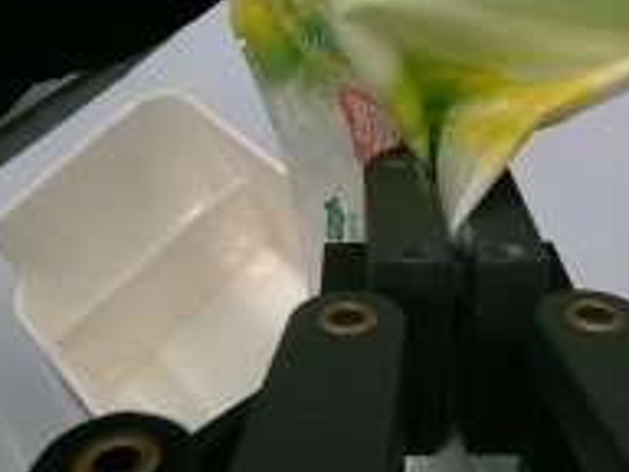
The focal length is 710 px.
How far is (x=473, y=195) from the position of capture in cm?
9.0

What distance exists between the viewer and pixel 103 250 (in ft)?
1.397

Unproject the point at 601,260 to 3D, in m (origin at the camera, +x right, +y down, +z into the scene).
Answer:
(0.155, 0.013, 0.374)

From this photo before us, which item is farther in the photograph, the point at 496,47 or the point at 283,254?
the point at 283,254

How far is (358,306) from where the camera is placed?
0.075m

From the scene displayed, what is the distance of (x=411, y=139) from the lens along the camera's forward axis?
0.102m

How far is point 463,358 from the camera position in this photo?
0.083 m

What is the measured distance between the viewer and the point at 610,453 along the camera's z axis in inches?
2.22

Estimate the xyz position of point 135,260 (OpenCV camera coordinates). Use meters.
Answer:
(-0.105, 0.014, 0.439)

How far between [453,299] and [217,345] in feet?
1.136

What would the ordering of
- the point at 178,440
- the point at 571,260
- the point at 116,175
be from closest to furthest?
the point at 178,440, the point at 571,260, the point at 116,175

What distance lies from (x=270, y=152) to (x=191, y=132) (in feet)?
0.255

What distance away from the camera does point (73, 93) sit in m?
1.515

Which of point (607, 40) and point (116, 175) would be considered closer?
point (607, 40)

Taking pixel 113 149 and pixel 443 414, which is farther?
pixel 113 149

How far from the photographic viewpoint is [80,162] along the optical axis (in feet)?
1.289

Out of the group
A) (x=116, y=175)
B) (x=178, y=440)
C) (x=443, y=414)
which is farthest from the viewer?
(x=116, y=175)

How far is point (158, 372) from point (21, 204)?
4.57 inches

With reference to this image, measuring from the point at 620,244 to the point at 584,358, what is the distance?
1.118 feet

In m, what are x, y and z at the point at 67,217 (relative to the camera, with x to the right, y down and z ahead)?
(-0.133, -0.011, 0.403)

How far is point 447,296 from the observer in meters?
0.080

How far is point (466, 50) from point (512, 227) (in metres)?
0.026

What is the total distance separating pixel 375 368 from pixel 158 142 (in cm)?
36.3
